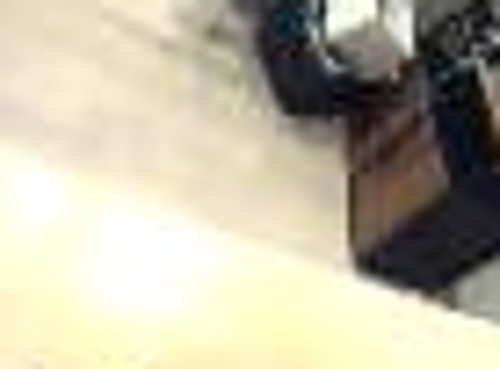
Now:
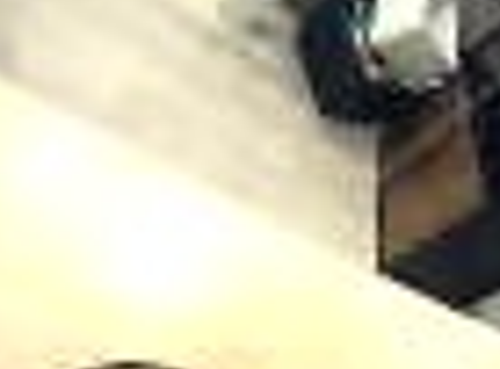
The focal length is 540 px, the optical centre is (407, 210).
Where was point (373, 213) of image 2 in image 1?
[343, 205]
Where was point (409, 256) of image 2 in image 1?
[382, 245]
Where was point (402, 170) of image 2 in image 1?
[370, 160]
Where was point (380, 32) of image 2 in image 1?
[336, 26]
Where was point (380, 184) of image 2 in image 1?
[349, 176]
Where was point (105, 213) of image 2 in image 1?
[60, 239]
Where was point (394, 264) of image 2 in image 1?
[369, 254]
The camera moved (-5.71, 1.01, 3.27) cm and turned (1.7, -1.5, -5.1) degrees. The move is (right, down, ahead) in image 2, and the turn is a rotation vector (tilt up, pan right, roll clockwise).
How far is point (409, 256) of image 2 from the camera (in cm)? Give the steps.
In image 1: (382, 245)
Lens distortion: small
Corrected for the turn = (382, 245) rotated by (-1.7, 1.5, 5.1) degrees = (392, 259)
Shift in x = 392 - 409 = -17 px
Pixels from centre = 392 - 407 = -15 px
Depth = (focal length * move right - pixels from centre * move ahead) / shift = (540 * (-5.71) - (-15) * 3.27) / (-17) = (-3083.4 - (-49.05)) / (-17) = -3034.35 / (-17) = 178.5 cm
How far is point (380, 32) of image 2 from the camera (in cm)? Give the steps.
In image 1: (336, 26)
Lens distortion: too large to triangulate
Depth ~ 189.0 cm
